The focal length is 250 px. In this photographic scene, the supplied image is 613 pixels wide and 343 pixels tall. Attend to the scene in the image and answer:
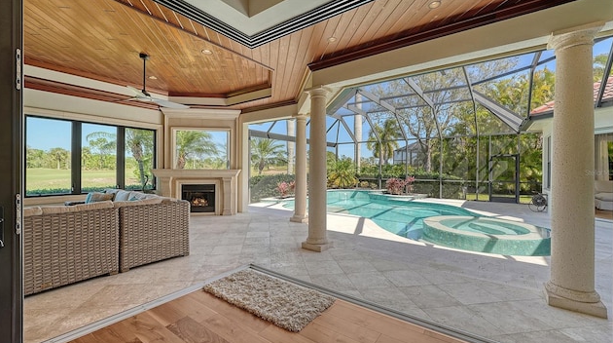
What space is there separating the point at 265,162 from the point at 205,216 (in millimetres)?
4508

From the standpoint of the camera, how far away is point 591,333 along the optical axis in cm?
197

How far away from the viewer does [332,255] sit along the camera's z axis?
3.70 m

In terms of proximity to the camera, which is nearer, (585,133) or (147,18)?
(585,133)

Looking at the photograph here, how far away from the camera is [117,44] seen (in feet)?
11.7

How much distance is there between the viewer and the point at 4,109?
1.16m

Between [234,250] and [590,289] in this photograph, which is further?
[234,250]

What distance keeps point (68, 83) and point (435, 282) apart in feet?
23.0

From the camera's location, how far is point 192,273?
3.07 m

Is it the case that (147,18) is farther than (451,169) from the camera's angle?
No

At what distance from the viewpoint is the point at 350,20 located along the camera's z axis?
270 centimetres

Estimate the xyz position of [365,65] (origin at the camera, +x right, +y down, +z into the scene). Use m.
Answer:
(0.80, -1.44, 3.40)

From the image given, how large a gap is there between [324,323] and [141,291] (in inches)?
77.3

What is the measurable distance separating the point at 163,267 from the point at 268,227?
244 centimetres

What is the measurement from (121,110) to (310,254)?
5.79 m

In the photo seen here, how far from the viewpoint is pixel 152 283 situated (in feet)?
9.21

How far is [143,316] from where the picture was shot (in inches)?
86.2

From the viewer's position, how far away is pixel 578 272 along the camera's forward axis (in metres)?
2.27

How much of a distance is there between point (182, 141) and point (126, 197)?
10.3 feet

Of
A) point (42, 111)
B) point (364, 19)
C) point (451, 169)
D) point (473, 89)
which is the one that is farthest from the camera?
point (451, 169)

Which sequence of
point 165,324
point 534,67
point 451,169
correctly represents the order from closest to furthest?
point 165,324 → point 534,67 → point 451,169

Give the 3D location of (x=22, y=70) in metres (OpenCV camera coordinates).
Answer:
(-1.42, -0.51, 1.24)

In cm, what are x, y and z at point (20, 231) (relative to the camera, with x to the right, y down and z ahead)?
(-145, 30, 125)
